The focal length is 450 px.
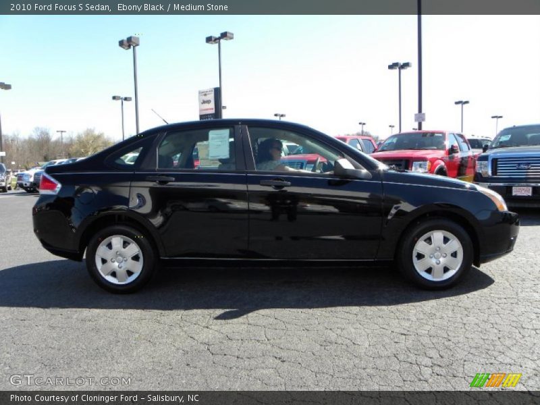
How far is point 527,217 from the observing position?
9.27 meters

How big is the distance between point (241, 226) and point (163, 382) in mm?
1894

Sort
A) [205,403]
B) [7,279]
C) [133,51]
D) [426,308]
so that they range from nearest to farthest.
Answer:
[205,403] → [426,308] → [7,279] → [133,51]

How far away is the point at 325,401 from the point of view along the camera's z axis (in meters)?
2.62

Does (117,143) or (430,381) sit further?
(117,143)

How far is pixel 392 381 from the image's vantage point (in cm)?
282

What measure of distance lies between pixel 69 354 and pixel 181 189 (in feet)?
6.08

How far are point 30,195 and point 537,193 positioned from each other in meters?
21.1

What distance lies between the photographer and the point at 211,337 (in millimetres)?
3543

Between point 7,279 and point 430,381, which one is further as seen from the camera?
point 7,279

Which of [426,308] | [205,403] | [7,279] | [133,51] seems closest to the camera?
[205,403]

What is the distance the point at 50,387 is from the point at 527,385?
2955 millimetres

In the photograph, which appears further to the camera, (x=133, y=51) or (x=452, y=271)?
(x=133, y=51)

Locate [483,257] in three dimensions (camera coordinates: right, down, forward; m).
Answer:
(2.16, 0.56, 4.53)

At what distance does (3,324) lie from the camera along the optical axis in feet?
12.8

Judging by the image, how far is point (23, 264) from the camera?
601 cm

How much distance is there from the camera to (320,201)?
174 inches

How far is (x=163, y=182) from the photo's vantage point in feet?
14.9

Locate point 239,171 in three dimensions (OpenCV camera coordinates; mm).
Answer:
(-304, -311, 4543)

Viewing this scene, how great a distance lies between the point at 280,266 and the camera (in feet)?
15.1

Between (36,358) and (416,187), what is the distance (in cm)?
358

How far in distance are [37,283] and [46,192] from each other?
1.12m

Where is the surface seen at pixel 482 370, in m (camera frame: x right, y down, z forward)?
(1.39, 1.10, 2.94)
